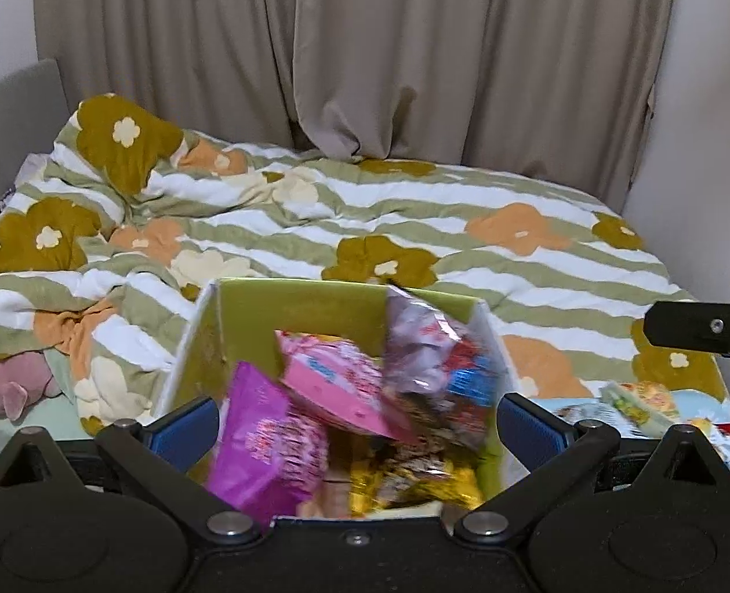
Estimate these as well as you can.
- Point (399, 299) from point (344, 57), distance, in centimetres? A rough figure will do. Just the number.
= 110
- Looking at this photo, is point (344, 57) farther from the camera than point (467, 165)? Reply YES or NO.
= NO
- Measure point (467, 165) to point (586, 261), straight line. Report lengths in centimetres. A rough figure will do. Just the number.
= 61
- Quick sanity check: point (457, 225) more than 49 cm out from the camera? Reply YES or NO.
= YES
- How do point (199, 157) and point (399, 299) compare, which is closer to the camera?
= point (399, 299)
